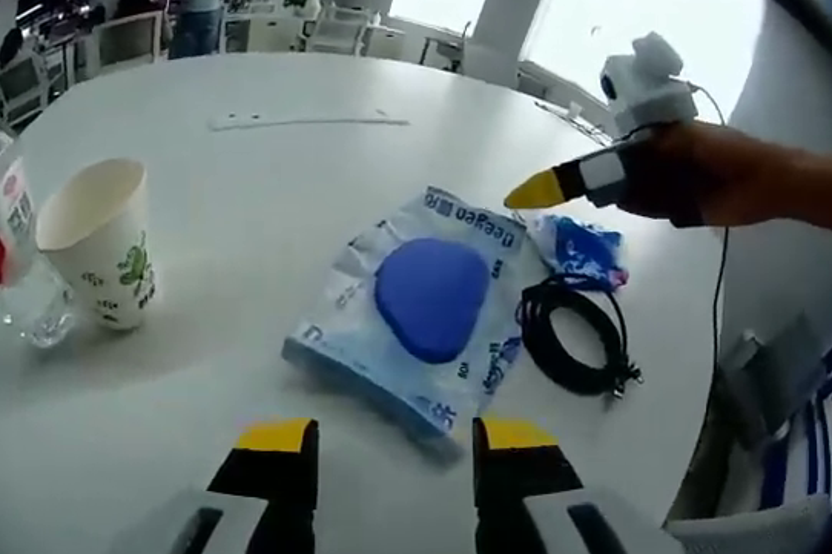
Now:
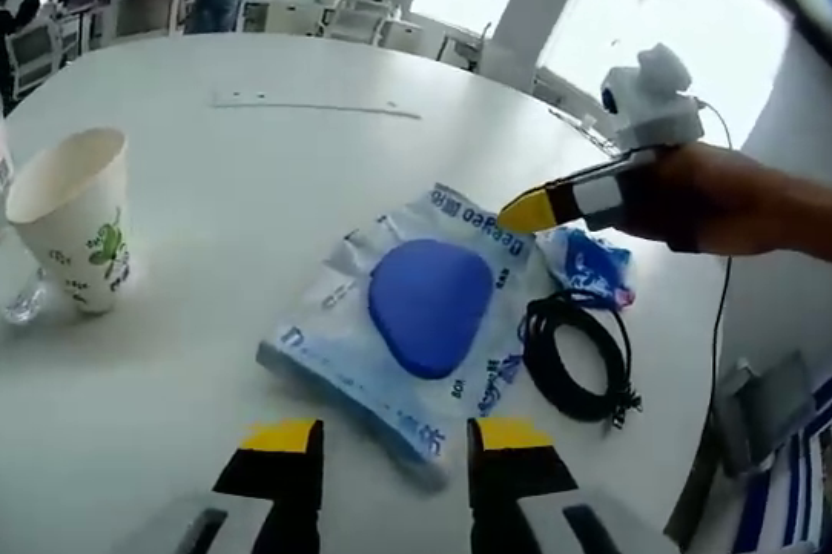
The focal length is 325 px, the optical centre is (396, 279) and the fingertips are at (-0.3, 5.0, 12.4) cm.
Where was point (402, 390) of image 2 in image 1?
[412, 374]
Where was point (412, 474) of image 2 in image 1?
[427, 449]
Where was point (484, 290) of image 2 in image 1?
[481, 281]
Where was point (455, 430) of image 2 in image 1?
[464, 408]
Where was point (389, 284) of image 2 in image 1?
[393, 282]
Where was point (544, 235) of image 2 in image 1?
[534, 225]
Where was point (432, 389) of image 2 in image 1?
[439, 371]
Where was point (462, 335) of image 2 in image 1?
[464, 322]
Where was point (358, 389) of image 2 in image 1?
[373, 374]
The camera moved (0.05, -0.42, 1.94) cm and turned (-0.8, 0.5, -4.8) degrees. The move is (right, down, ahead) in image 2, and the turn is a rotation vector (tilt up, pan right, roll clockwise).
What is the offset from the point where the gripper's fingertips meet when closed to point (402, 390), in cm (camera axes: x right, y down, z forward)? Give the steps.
Same point in image 1: (412, 374)
Lens distortion: small
Corrected for the turn = (412, 374) rotated by (0.8, -0.5, 4.8) degrees = (401, 370)
Disparity in y = 370 − 390 = -20 px
Pixels from centre = 370 − 279 = 91 px
Depth = (focal length × move down − pixels from centre × move ahead) ÷ disparity = (325 × (-0.42) − 91 × 1.94) ÷ (-20) = (-136.5 − 176.54) ÷ (-20) = -313.04 ÷ (-20) = 15.7 cm
Right of the camera ≈ 0.3 cm
Down from the camera ≈ 5.6 cm
From the fingertips = (right, down, depth) − fingertips = (0.3, 5.6, 15.7) − (-0.3, 5.0, 12.4) = (0.6, 0.6, 3.3) cm
Would the fingertips close on that exact spot? no
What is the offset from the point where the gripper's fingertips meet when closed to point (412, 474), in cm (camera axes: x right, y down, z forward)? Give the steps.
Same point in image 1: (427, 449)
Lens distortion: too large to triangulate
Estimated depth ≈ 13.0 cm
Right of the camera ≈ 0.7 cm
Down from the camera ≈ 9.0 cm
From the fingertips = (right, down, depth) − fingertips = (0.7, 9.0, 13.0) − (-0.3, 5.0, 12.4) = (1.0, 4.0, 0.6) cm
Would the fingertips close on that exact spot? no
